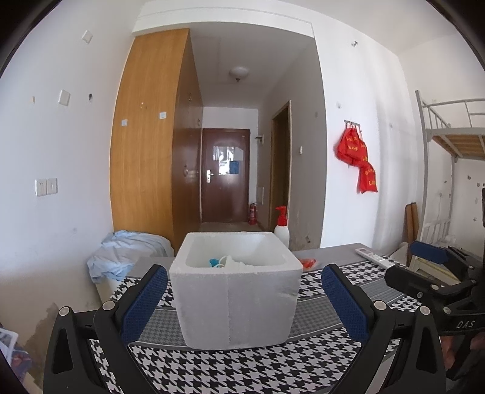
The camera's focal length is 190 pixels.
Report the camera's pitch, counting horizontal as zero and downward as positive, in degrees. Approx. 6 deg
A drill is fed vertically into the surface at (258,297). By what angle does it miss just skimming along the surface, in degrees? Approx. 0 deg
